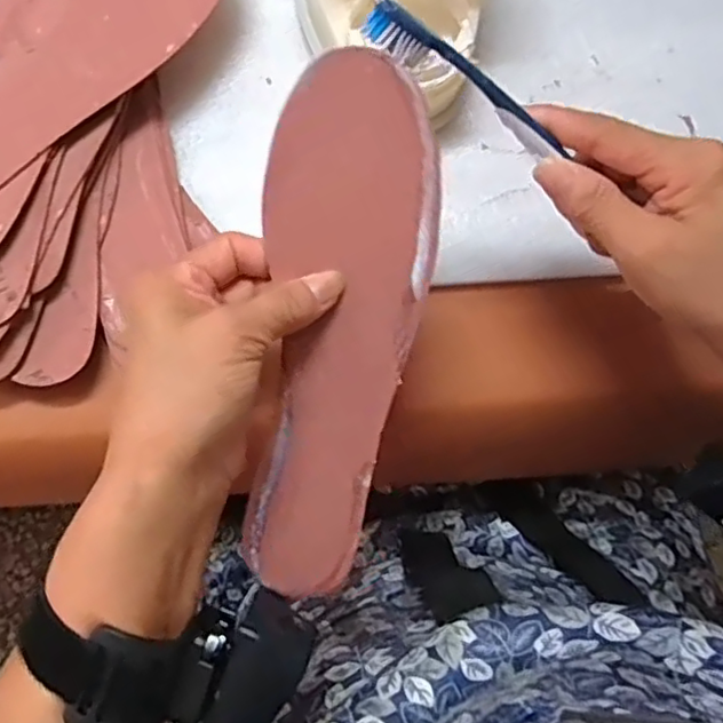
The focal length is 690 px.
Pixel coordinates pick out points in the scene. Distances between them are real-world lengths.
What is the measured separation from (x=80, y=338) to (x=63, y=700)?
167 mm

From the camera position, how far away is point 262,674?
0.26 meters

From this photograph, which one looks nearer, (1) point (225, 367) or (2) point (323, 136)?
(1) point (225, 367)

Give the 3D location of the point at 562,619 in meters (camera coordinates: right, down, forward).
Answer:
(0.076, 0.100, 0.297)

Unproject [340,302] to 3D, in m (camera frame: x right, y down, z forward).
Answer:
(-0.010, -0.026, 0.299)

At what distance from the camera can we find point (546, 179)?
0.31 metres

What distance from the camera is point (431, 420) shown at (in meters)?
0.41

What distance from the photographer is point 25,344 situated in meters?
0.33

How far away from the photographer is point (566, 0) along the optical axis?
0.44m

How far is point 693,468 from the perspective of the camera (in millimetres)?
514

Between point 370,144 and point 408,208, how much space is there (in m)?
0.03

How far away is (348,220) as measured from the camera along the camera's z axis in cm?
29.1

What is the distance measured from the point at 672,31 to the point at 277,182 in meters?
0.30

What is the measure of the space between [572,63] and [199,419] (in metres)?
0.33

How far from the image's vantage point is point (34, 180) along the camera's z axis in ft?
1.08

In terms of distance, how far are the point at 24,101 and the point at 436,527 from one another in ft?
1.22

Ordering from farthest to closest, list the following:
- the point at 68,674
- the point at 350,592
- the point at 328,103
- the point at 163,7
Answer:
the point at 350,592 → the point at 163,7 → the point at 328,103 → the point at 68,674

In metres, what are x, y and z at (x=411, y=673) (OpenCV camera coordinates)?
(0.017, 0.118, 0.282)

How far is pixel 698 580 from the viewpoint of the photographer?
1.546 ft

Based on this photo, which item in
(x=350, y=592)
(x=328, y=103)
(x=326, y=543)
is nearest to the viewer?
(x=328, y=103)

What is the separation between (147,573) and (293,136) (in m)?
0.18

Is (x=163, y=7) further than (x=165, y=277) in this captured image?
Yes

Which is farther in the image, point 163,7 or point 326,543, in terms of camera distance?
point 163,7
